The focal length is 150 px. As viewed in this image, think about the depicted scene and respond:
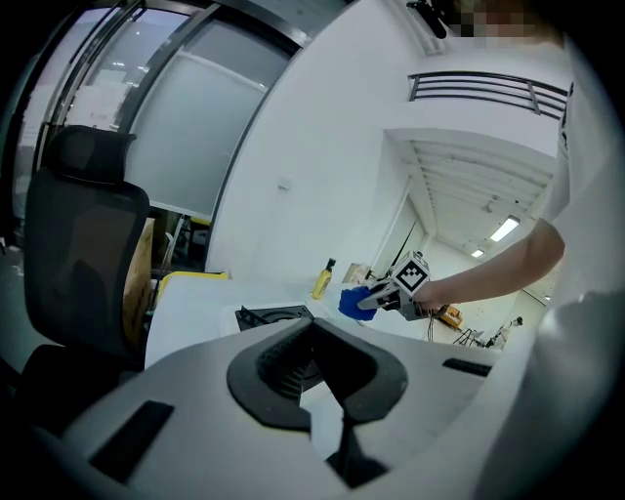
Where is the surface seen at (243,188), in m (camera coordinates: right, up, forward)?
(-0.447, 0.391, 0.889)

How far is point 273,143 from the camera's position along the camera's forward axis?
2.843 feet

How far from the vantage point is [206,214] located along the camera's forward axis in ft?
3.588

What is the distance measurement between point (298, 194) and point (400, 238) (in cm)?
308.4

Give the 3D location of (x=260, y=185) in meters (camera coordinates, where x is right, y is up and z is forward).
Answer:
(-0.352, 0.435, 0.944)

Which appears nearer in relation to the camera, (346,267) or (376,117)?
(376,117)

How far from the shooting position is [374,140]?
4.348ft

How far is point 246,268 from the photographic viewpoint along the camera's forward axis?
112.7 cm

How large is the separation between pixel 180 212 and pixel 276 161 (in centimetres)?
89.4

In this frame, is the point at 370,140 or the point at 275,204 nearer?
the point at 275,204

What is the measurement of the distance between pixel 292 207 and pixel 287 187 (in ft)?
0.528

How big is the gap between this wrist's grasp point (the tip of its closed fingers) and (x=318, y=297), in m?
0.585

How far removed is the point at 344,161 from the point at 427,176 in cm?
201.9

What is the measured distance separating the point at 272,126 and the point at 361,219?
4.446ft

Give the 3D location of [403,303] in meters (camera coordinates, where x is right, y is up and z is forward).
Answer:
(0.215, -0.129, 0.299)

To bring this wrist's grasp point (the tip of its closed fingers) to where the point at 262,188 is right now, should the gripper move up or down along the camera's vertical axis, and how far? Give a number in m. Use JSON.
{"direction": "up", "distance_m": 0.466}

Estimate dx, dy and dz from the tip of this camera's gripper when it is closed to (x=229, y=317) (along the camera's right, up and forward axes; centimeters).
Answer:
(-18.6, -10.0, 17.1)

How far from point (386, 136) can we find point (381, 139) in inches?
4.72

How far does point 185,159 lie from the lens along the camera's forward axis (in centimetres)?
82.7

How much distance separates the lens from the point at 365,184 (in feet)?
5.008

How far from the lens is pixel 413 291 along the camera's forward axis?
0.278 metres

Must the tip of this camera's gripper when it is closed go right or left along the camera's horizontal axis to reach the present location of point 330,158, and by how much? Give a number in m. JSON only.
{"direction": "right", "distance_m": 0.158}

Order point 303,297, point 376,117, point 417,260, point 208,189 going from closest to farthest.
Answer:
1. point 417,260
2. point 303,297
3. point 208,189
4. point 376,117

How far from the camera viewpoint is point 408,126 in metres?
1.137

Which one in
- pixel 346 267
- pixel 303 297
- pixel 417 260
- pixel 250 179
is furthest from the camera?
pixel 346 267

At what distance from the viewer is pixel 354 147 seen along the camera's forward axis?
124.0 centimetres

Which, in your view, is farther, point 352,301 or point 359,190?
point 359,190
